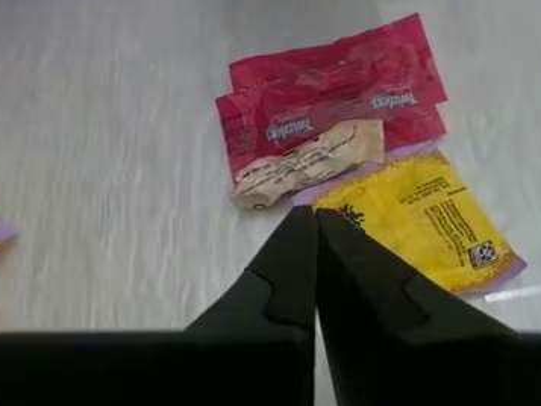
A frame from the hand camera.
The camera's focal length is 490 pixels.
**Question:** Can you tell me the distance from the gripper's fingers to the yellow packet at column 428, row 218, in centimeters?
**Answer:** 13.0

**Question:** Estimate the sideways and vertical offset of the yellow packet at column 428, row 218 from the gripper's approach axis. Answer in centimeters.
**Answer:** 6.1 right and 5.5 down

